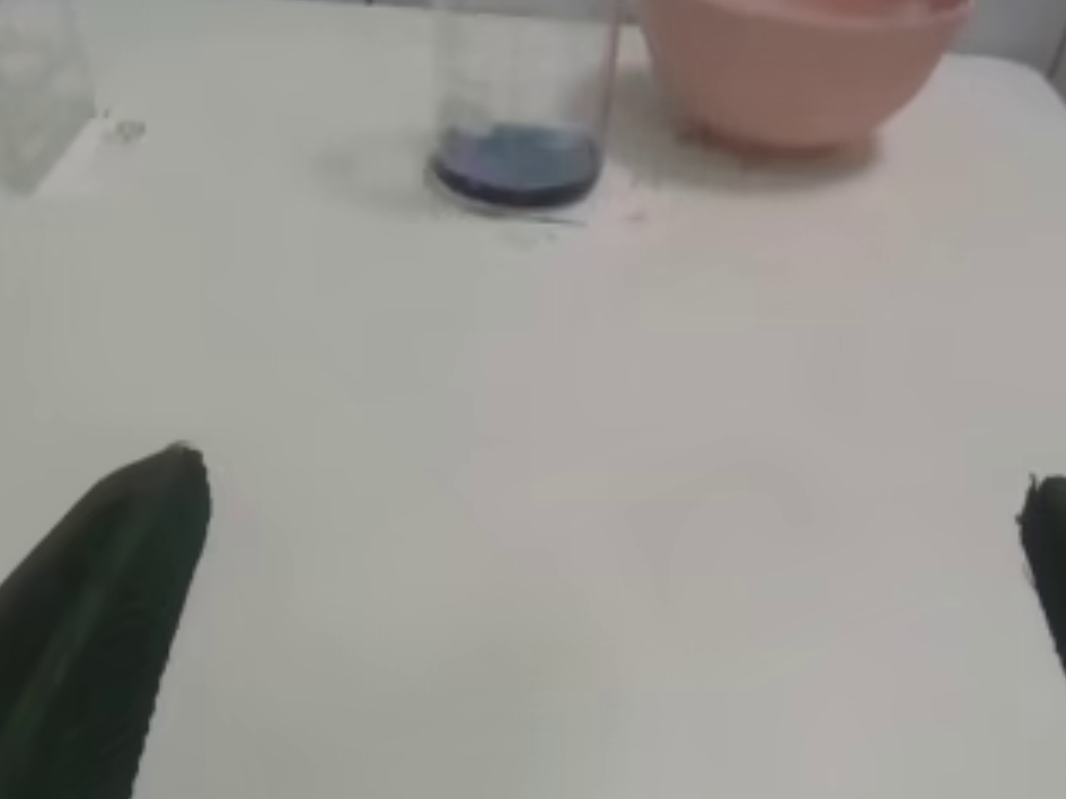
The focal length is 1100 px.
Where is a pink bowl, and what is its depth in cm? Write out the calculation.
Location: (844, 55)
Opposite edges: (648, 37), (956, 37)
Size in pixels = 956 - 648 = 308 px
Real size ≈ 12.8 cm
Depth = focal length × real size / size in pixels = 1100 × 12.8 / 308 = 45.7 cm
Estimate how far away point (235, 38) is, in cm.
58.0
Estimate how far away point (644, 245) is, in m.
0.441
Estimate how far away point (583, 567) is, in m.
0.306
